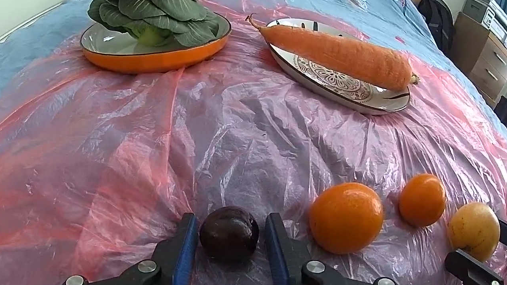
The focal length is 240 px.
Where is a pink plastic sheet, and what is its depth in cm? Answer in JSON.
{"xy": [133, 144], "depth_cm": 12.8}
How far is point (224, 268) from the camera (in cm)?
10.3
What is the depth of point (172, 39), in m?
0.219
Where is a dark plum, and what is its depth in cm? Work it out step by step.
Location: (229, 233)
Opposite edges: (205, 218), (254, 250)
Span in pixels = √((254 - 205)² + (250 - 218)²) = 59 px
True span ≈ 2.6 cm
Distance = focal length · true span / span in pixels = 240 · 2.6 / 59 = 10.6 cm
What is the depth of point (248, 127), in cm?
15.9
